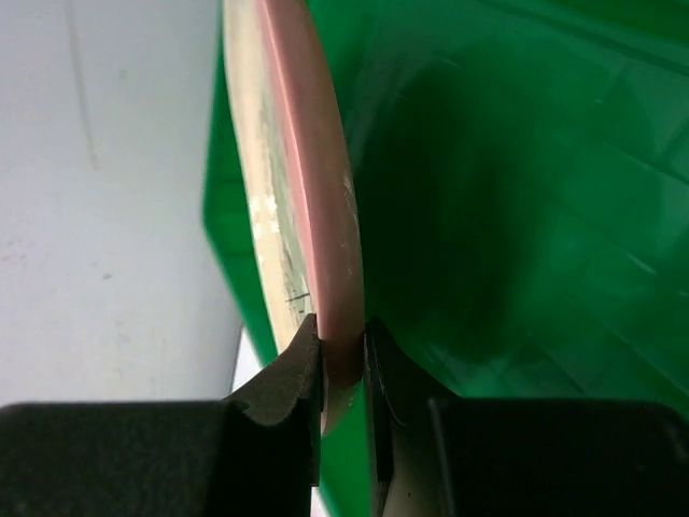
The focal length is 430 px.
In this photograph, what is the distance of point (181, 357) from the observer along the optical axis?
0.569 metres

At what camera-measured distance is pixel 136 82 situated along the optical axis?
0.350 meters

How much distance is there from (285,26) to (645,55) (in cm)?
10.7

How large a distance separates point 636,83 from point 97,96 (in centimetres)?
37.3

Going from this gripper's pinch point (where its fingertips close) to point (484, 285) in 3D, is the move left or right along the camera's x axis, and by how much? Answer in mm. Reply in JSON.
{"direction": "right", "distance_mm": 62}

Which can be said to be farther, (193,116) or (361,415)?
(193,116)

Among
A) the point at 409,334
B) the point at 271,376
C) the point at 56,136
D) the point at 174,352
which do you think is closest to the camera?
the point at 271,376

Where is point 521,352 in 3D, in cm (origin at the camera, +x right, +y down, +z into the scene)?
(7.0, 3.7, 17.5)

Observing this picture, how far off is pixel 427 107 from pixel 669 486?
20.3 cm

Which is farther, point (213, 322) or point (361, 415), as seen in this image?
point (213, 322)

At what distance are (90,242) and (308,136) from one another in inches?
15.51

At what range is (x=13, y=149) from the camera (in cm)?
33.5

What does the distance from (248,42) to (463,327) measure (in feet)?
0.539

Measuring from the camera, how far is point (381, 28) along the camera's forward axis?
233 millimetres

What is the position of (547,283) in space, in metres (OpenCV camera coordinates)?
(0.075, 0.008, 0.161)

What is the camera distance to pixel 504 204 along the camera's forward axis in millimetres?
176

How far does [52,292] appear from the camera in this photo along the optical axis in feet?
1.391

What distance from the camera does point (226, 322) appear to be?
0.575 metres

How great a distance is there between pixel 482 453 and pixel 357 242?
84 mm

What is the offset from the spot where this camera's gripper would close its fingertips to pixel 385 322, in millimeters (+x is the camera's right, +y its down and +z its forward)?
(23, 14, 106)

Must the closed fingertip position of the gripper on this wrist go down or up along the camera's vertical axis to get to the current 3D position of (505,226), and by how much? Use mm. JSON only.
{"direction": "up", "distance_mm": 37}

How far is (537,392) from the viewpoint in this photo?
17.0 centimetres

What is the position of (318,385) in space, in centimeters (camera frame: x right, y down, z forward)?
(-0.8, 3.0, 10.4)

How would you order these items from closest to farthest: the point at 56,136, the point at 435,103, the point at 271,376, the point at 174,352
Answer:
the point at 271,376
the point at 435,103
the point at 56,136
the point at 174,352

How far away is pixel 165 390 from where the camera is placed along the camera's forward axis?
594 millimetres

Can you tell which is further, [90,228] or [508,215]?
[90,228]

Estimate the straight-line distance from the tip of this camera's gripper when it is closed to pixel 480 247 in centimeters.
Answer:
7.8
